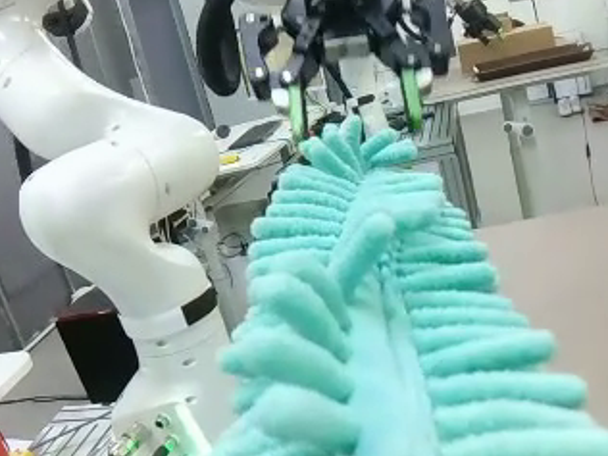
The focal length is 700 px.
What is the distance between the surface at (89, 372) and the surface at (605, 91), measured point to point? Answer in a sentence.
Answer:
Measured in 3D, the distance from the surface at (89, 372) to the surface at (605, 91) is 525.6 cm.
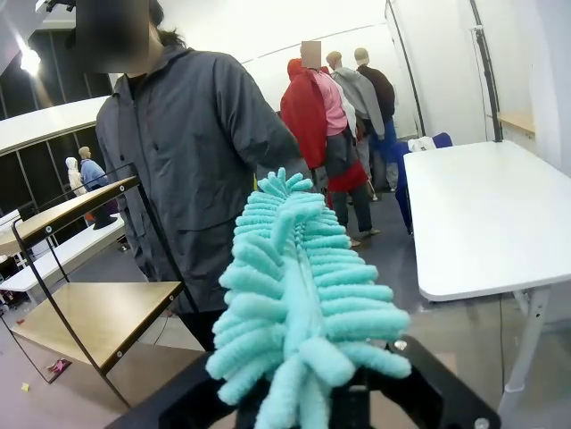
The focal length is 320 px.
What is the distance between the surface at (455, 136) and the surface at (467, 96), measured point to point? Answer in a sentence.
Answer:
Measured in 3D, the distance from the surface at (455, 136) to the surface at (467, 96) is 48.7 cm.
